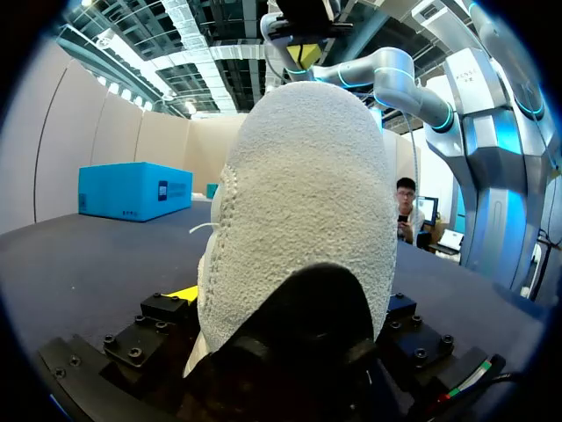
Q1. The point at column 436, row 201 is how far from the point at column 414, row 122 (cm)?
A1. About 244.5 centimetres.

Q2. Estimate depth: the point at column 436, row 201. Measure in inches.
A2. Maybe 66.5 inches.

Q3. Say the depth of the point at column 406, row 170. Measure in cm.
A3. 225.0 centimetres from the camera.

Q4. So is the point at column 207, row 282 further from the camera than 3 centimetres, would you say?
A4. Yes.

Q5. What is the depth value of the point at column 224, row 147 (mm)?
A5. Its depth is about 2407 millimetres.

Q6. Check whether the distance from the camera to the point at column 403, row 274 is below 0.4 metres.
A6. Yes.

